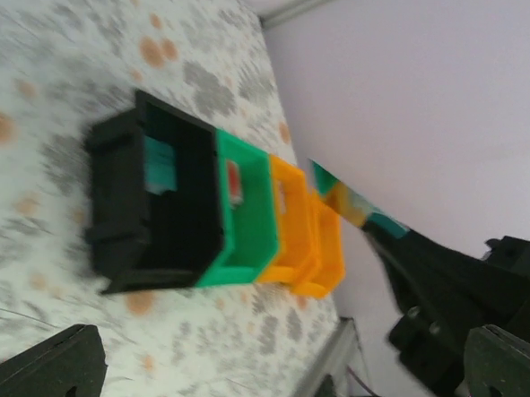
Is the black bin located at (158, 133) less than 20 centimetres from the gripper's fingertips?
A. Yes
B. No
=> B.
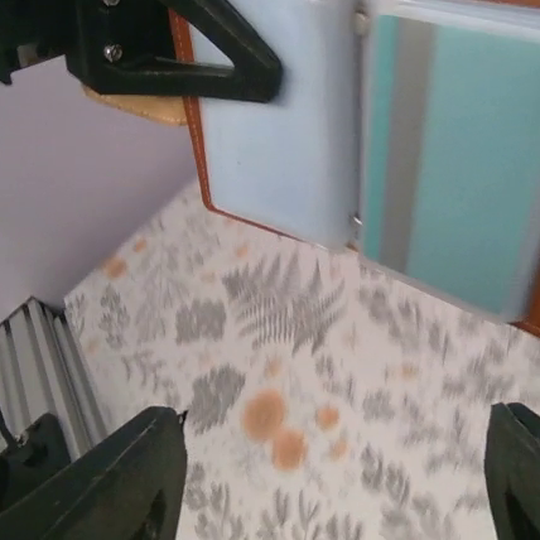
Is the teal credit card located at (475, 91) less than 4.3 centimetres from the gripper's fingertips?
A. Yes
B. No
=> B.
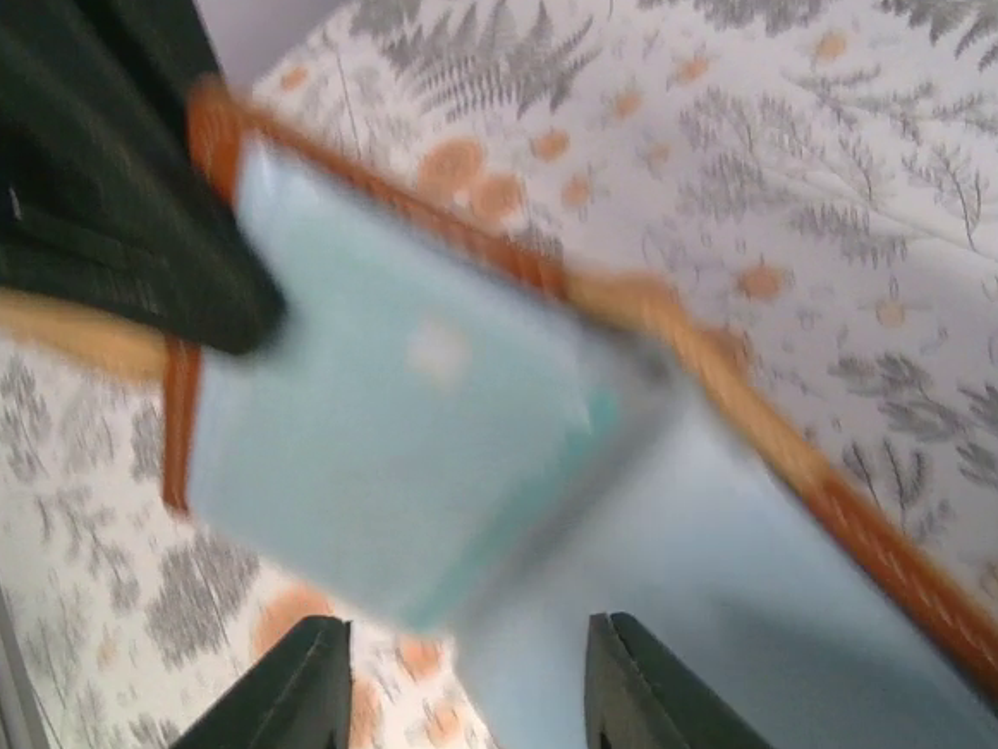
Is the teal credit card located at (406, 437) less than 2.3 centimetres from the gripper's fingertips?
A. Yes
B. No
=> B.
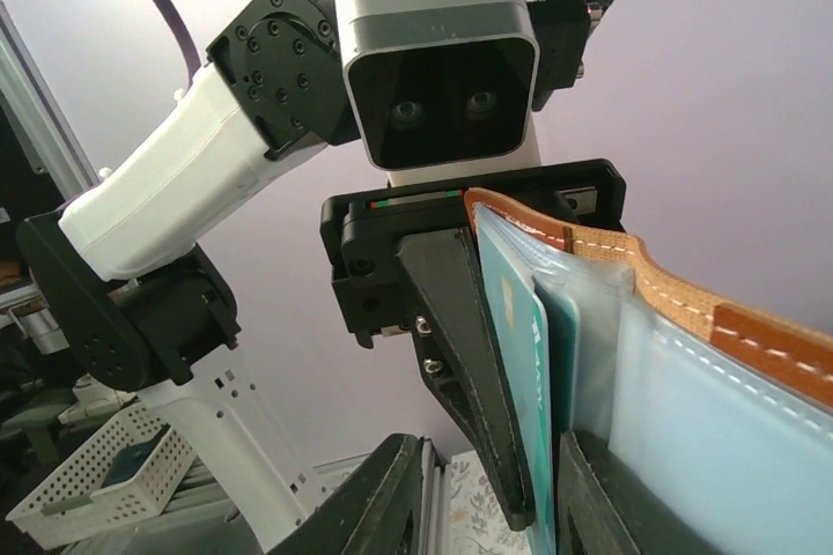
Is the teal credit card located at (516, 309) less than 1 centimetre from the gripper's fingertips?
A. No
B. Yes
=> A.
